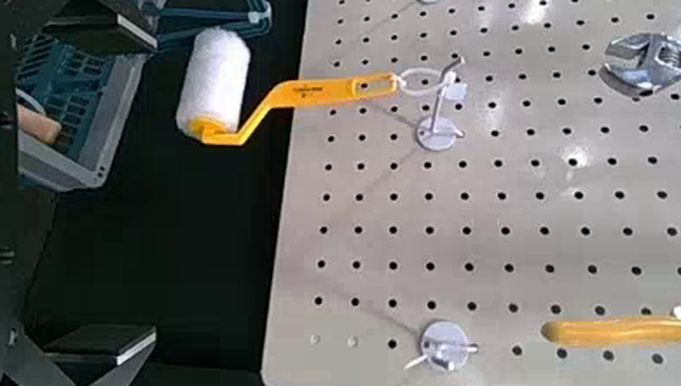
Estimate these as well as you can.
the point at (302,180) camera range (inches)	13.3
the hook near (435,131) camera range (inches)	12.8
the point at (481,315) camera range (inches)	10.7
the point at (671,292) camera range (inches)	10.1
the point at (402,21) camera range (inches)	15.2
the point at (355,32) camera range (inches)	15.4
